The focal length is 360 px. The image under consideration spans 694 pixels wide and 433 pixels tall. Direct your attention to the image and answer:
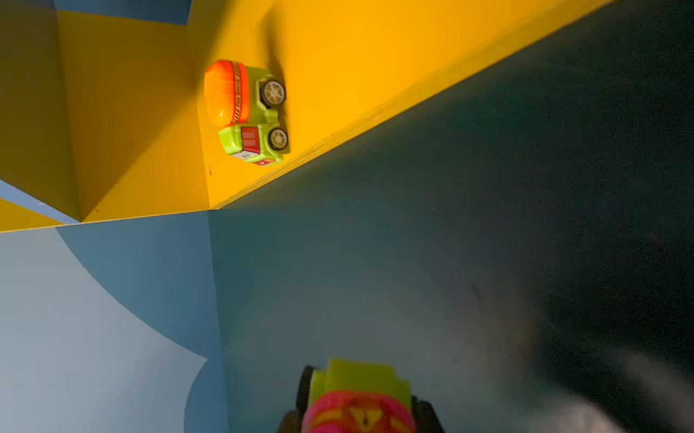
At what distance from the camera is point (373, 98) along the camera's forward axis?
0.425 ft

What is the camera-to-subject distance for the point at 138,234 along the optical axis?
1.605 feet

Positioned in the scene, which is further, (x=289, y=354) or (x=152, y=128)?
(x=152, y=128)

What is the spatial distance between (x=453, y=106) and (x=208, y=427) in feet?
2.023

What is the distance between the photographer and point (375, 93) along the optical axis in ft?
0.419

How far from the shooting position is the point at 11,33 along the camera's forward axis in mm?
191

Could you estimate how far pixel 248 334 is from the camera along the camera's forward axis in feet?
1.138

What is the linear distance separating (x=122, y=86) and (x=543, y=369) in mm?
430

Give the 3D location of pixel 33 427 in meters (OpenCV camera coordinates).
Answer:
(-0.406, 0.255, 0.454)

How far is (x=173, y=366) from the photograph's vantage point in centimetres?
52.6

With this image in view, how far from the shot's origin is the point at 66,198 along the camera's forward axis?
11.31 inches

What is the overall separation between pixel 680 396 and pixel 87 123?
1.459 ft

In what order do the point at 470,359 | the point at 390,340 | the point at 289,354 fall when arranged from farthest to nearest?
1. the point at 289,354
2. the point at 390,340
3. the point at 470,359

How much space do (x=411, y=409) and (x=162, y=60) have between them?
428mm

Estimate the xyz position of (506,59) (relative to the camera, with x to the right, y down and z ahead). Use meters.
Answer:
(0.040, -0.037, 0.094)

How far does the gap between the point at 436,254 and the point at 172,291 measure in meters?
0.492

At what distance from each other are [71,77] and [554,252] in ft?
1.434

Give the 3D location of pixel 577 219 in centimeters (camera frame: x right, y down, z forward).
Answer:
(5.2, 0.1, 8.3)

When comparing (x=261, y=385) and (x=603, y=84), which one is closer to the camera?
(x=603, y=84)

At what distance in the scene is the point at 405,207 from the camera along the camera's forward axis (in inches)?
5.24

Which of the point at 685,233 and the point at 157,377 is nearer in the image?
the point at 685,233

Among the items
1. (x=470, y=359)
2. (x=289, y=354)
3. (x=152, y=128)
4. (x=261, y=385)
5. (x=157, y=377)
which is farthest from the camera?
(x=157, y=377)

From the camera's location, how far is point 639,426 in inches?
3.00
